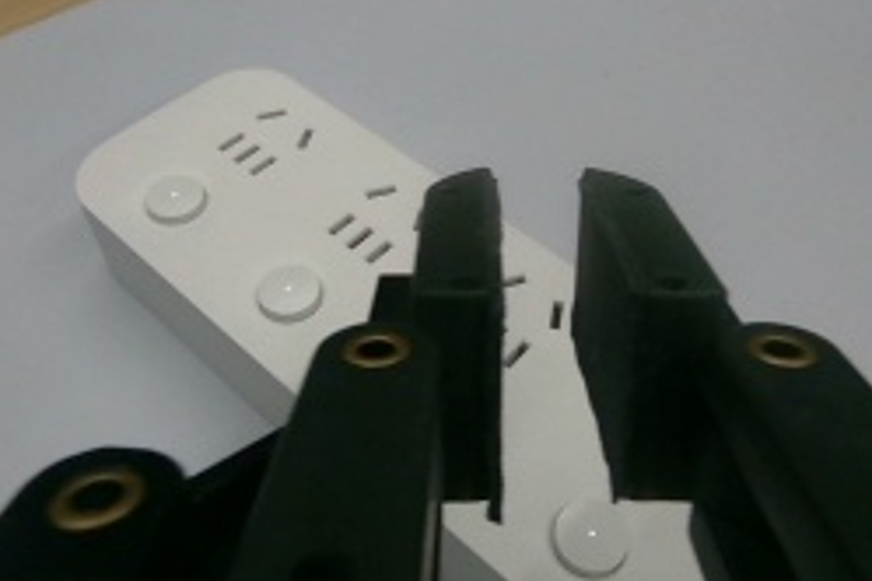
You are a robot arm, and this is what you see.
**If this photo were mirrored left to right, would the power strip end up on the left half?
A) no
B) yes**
A

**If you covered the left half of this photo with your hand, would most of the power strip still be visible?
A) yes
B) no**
B

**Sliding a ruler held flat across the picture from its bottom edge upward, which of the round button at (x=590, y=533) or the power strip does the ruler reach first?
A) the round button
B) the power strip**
A

